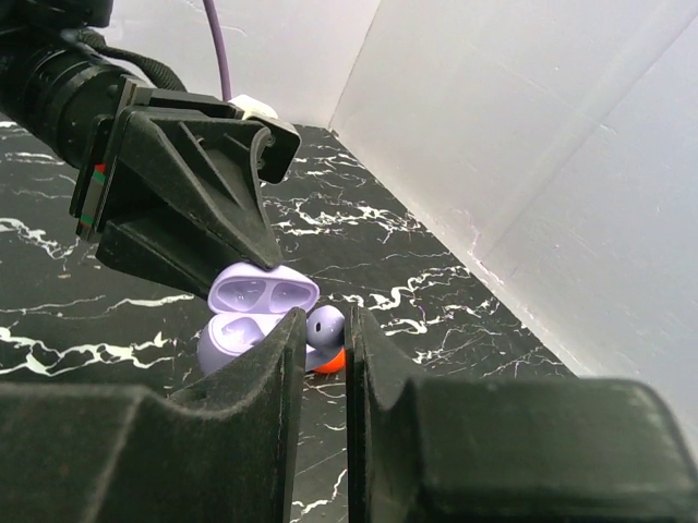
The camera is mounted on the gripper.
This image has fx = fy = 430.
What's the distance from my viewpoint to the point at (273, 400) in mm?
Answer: 70 millimeters
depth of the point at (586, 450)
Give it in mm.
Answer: 31 millimeters
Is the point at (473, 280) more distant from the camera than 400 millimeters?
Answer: yes
